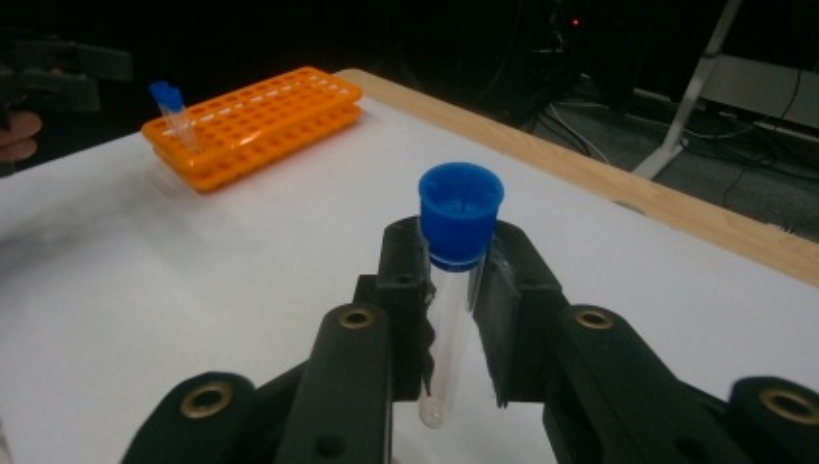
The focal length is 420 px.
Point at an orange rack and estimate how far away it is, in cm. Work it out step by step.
Position in the image: (257, 122)
Endpoints: (165, 161), (360, 89)
Apparent size = sqrt((360 - 165)^2 + (161 - 89)^2) = 208 px
Real size ≈ 24.7 cm
Distance from the camera = focal length * real size / apparent size = 420 * 24.7 / 208 = 49.9 cm
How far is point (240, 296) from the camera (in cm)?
35.3
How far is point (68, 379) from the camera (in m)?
0.30
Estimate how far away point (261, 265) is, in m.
0.38
